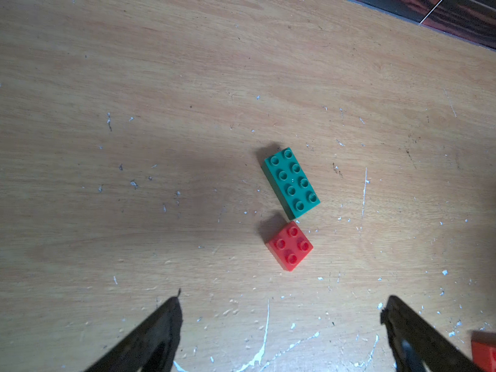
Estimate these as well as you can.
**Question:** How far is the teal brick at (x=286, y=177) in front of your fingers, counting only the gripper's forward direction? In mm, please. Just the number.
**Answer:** 130

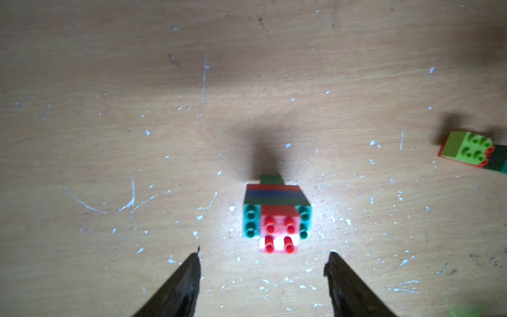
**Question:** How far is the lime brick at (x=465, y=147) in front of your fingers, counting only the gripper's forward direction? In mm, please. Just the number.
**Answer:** 138

